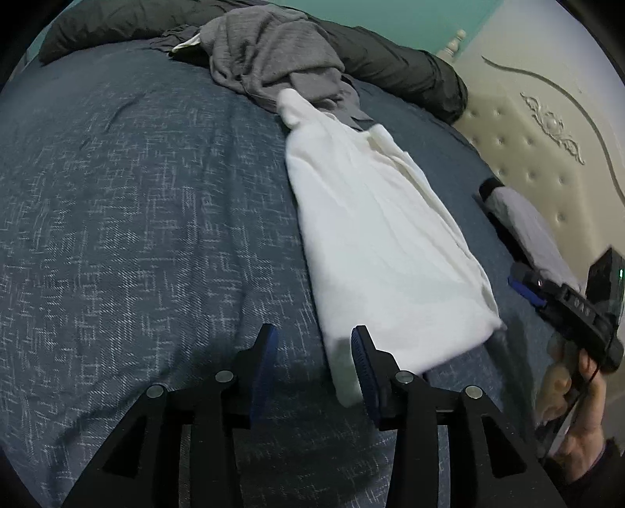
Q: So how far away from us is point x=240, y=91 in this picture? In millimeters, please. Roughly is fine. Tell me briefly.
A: Around 261 mm.
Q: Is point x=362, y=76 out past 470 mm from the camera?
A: yes
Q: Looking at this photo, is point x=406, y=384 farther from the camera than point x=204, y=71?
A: no
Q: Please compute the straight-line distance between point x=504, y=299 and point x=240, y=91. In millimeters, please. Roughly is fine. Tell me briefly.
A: roughly 487 mm
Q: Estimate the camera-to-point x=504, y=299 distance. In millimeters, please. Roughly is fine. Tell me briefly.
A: It's roughly 280 mm from the lens.
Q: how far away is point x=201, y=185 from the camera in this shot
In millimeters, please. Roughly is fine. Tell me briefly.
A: 160 mm or so.
